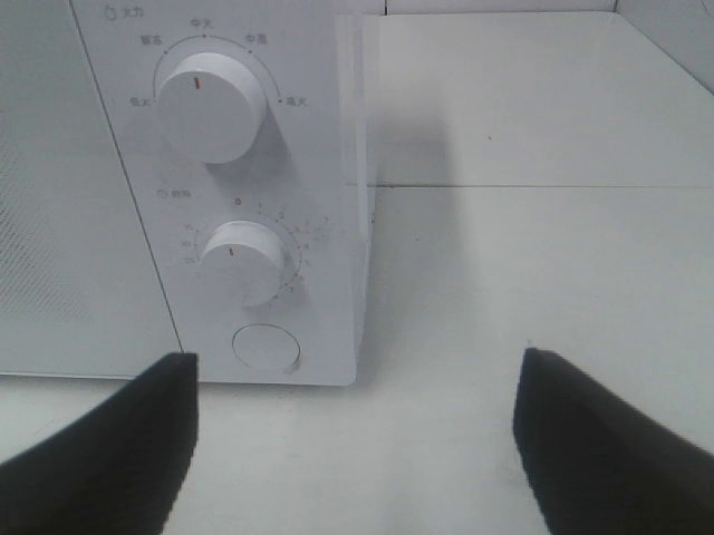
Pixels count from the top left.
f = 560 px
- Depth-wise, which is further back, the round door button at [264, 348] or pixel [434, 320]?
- My answer is pixel [434, 320].
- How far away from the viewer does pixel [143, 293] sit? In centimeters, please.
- It's roughly 27.6 cm from the lens.
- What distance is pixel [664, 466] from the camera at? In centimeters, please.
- I'd say 7.5 cm.
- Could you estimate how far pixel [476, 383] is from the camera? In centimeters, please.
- Around 32.6 cm.
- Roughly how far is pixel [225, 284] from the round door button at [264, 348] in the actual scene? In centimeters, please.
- It's about 5.9 cm.
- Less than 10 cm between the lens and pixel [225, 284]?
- no
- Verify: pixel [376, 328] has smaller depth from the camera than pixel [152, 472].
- no
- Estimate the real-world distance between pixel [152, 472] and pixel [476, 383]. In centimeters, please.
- ~25.7 cm
